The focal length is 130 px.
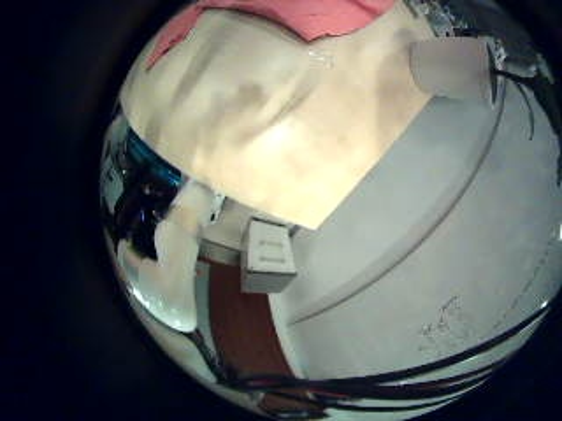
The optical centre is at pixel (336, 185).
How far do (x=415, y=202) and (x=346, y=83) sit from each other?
673mm

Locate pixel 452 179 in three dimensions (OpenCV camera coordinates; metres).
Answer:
(0.613, -0.029, 0.560)

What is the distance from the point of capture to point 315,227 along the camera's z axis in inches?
16.25

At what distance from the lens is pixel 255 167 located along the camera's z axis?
0.812 feet

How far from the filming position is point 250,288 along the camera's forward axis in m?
0.803

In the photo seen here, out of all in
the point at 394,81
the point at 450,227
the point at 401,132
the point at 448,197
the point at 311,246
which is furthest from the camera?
the point at 311,246

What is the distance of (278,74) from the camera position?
175 mm

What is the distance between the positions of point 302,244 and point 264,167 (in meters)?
1.092

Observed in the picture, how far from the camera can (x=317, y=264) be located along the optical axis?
0.944 metres

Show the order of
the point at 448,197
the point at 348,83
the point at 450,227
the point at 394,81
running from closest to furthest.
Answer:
the point at 348,83 → the point at 394,81 → the point at 450,227 → the point at 448,197

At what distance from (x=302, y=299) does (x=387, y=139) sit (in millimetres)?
1274

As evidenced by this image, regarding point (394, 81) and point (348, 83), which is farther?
point (394, 81)

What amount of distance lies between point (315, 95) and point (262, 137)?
0.130 meters

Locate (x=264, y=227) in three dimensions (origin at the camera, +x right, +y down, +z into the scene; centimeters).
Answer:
(-65.2, 37.4, 105.4)

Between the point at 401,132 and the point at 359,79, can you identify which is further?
the point at 401,132

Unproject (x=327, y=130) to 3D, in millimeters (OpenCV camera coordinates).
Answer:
(-21, -117, 269)

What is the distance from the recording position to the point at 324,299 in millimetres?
751

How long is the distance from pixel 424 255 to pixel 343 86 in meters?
0.737

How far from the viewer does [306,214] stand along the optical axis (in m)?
0.371

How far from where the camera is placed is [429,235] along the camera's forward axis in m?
0.543

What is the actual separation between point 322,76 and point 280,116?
0.369 ft

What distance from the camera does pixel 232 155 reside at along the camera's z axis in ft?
0.703

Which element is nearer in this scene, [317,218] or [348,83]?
[348,83]
